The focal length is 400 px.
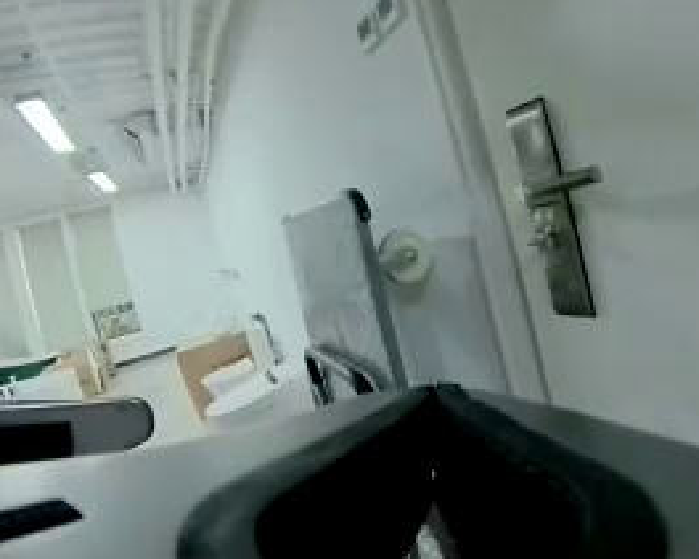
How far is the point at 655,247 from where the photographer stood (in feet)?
1.306

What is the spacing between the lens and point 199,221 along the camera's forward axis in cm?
590.7

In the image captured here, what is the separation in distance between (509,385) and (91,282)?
263.25 inches

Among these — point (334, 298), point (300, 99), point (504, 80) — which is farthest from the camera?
point (300, 99)

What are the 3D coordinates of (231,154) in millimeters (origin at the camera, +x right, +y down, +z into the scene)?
(-905, -896, 2921)

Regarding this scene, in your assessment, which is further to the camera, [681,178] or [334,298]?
[334,298]

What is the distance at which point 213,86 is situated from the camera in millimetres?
2572

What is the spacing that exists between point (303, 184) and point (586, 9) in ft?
4.361

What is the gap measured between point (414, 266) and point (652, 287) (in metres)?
0.522

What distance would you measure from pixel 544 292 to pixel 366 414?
574 millimetres

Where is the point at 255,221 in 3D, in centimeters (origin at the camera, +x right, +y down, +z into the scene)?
(-63.6, -37.6, 271.0)

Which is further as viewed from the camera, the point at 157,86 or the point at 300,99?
the point at 157,86

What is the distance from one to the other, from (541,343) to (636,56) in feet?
1.565

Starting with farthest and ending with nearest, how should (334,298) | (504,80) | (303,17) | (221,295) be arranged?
(221,295), (303,17), (334,298), (504,80)

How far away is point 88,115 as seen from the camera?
3020mm

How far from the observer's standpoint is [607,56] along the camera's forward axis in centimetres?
36.0

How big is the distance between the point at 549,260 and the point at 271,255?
2128 mm

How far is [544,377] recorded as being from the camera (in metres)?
0.663

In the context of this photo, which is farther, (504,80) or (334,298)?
(334,298)

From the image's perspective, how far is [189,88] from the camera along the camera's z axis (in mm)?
2613

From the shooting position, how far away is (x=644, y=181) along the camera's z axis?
38.2 cm

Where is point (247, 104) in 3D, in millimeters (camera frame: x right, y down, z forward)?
(-605, -953, 2131)

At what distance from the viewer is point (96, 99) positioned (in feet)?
9.108
